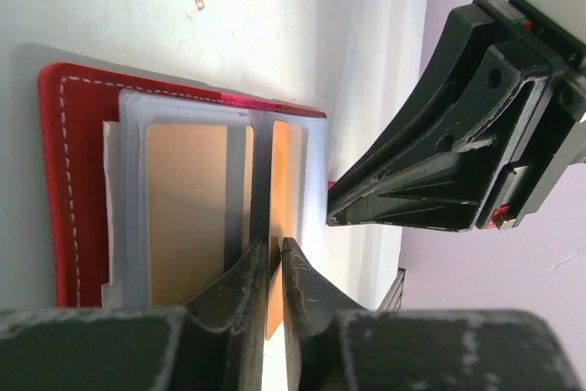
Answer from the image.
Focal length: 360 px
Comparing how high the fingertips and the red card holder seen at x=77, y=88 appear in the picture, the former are lower.
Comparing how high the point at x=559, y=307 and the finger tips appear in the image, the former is lower.
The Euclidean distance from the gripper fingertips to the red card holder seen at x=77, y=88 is 3.7 inches.
